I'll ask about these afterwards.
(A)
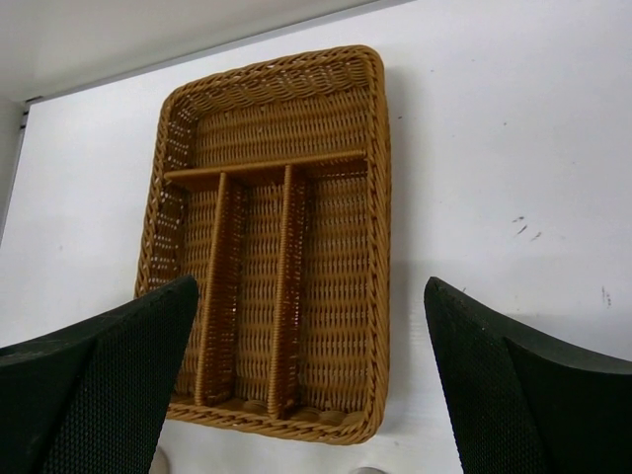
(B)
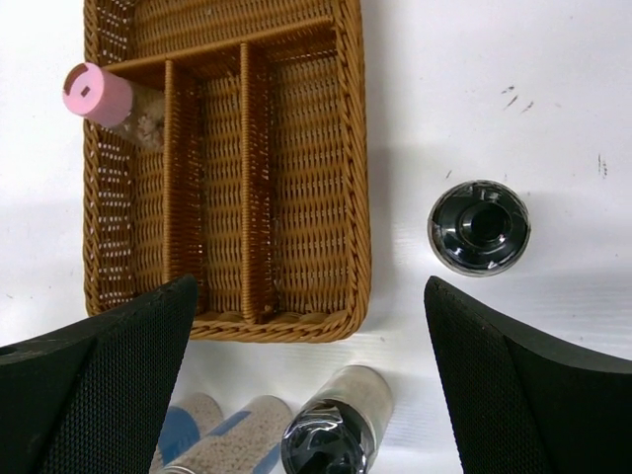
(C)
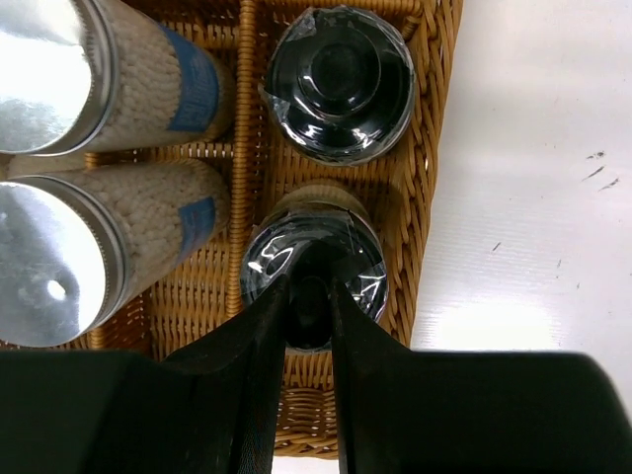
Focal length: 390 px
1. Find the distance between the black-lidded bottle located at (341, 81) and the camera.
12.7 cm
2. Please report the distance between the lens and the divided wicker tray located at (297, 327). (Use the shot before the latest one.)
31.9 cm
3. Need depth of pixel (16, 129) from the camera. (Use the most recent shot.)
11.4 cm
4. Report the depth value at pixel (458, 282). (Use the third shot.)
28.1 cm
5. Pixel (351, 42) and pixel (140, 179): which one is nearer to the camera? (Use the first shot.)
pixel (351, 42)
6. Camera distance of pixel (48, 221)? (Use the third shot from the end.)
62.7 cm
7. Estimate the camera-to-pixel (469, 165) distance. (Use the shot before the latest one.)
34.1 cm
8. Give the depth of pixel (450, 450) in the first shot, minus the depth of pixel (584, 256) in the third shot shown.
8.1 cm
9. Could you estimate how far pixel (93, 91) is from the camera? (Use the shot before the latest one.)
32.9 cm
